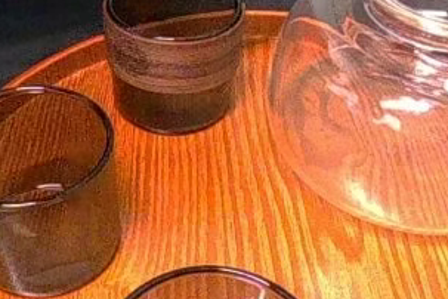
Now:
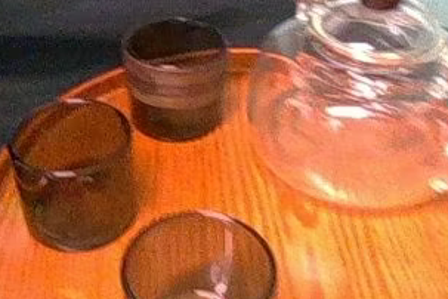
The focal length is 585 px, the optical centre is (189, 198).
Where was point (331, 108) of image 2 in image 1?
[386, 98]
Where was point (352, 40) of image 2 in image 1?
[421, 5]
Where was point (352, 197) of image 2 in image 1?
[409, 217]
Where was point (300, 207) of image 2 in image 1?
[340, 230]
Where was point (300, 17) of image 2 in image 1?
out of view
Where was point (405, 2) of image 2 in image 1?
out of view
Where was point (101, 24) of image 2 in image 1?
out of view
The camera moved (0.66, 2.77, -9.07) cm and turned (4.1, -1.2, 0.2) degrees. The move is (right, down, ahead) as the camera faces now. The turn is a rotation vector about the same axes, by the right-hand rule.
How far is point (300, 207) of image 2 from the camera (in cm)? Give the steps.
Match in image 1: (340, 230)
Lens distortion: small
With the camera's turn undone = (340, 230) rotated by (-4.1, 1.2, -0.2) degrees = (354, 272)
Shift in y = 272 - 207 = 65 px
Pixels from centre = 272 - 198 = 74 px
Depth = (focal length * move down - pixels from centre * move ahead) / shift = (585 * 2.77 - 74 * (-9.07)) / 65 = (1620.45 - (-671.18)) / 65 = 2291.63 / 65 = 35.3 cm
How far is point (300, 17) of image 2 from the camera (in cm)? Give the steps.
Match in image 1: out of view, so can't triangulate
Depth ~ 36.7 cm
